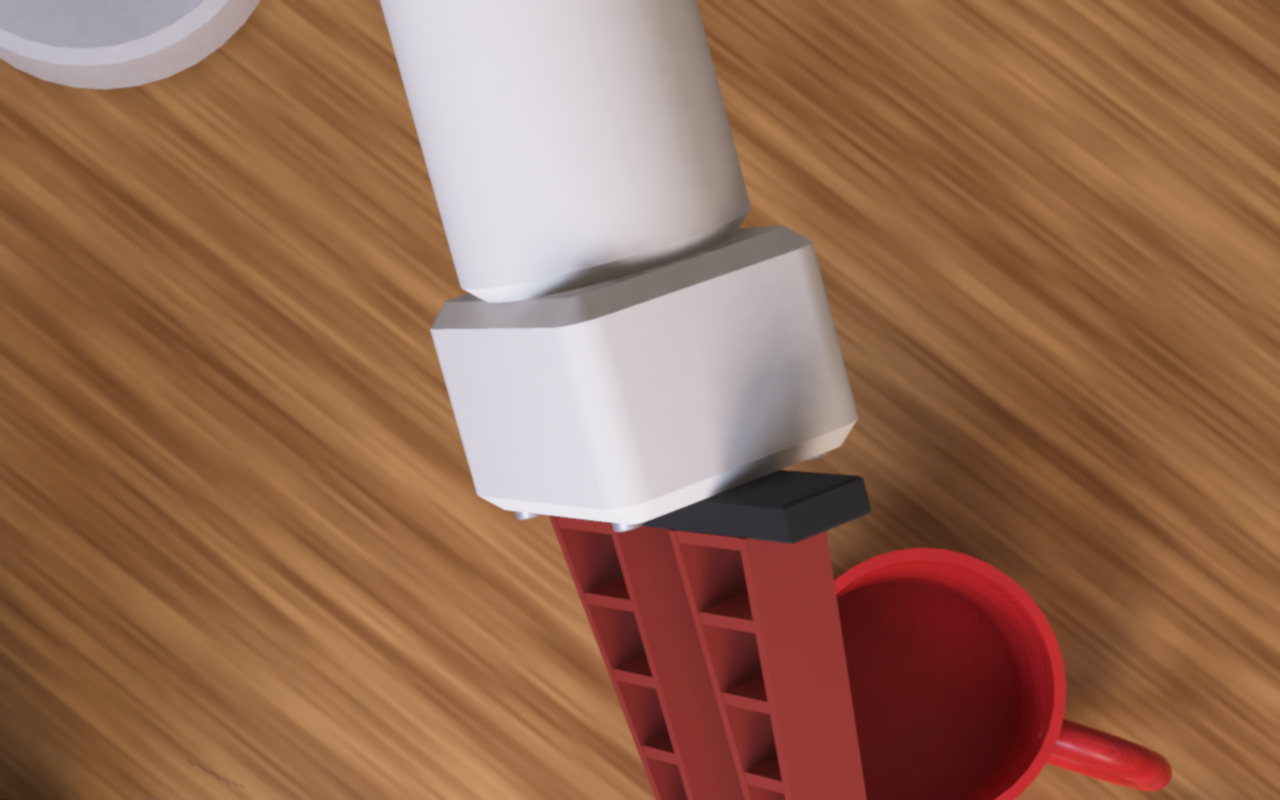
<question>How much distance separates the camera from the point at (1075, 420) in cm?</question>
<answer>About 83.2 centimetres</answer>
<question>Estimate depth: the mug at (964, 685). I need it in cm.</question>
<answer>About 81.7 centimetres</answer>
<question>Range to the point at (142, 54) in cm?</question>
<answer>About 81.4 centimetres</answer>
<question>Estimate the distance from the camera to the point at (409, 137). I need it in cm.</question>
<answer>About 84.3 centimetres</answer>
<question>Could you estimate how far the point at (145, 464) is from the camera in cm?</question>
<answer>About 82.9 centimetres</answer>
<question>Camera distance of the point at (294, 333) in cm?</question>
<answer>About 83.4 centimetres</answer>
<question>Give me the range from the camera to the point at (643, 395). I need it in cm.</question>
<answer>About 42.3 centimetres</answer>
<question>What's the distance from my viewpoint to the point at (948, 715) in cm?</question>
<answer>About 81.6 centimetres</answer>
